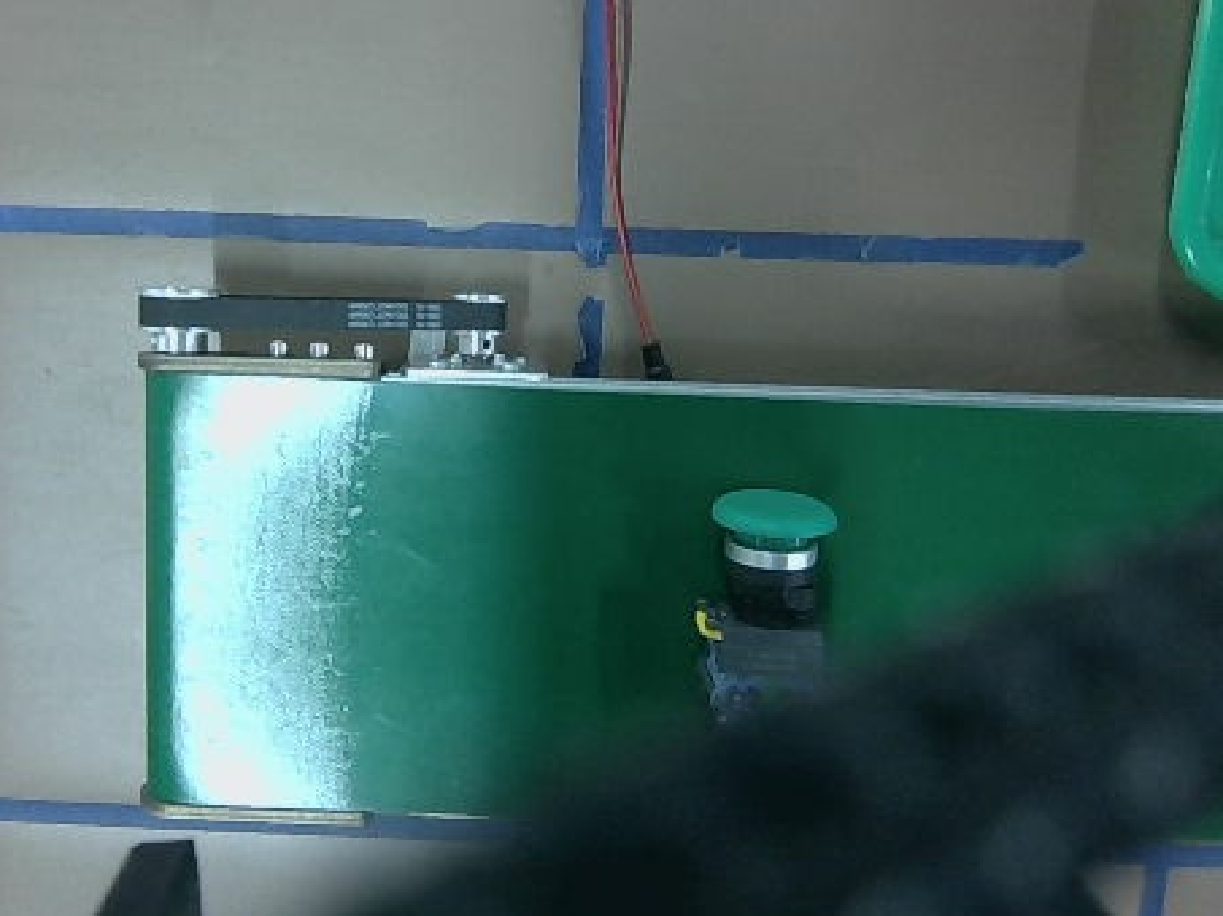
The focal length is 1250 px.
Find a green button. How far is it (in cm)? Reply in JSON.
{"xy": [765, 517], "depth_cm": 40.1}
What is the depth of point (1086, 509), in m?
0.410
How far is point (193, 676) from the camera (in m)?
0.423
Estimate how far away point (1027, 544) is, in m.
0.412
